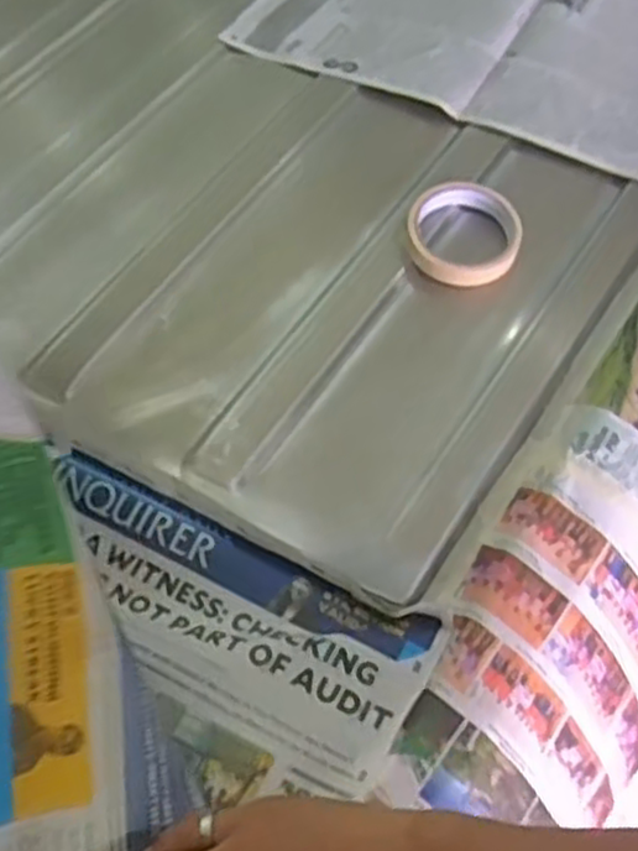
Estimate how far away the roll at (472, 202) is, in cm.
68.3
